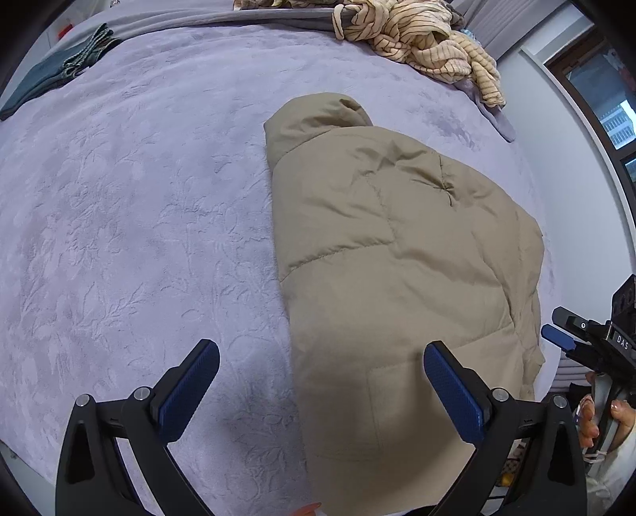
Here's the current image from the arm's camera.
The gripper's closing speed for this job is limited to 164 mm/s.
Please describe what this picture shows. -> A folded tan quilted item lies on a lilac bedspread between dark gripper jaws with blue pads, with bunched fabrics at the far edge of the bed and part of a person's hand holding a device at the right.
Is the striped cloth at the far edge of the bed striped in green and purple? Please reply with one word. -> No.
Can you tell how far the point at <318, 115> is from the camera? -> 18.6 centimetres
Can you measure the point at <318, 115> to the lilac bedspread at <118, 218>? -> 24.2 centimetres
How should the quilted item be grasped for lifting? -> Pinch a thick fold of the padded fabric gently but firmly and lift it slowly.
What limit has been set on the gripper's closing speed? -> 164 mm/s.
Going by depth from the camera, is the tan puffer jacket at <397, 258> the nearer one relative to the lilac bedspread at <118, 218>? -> yes
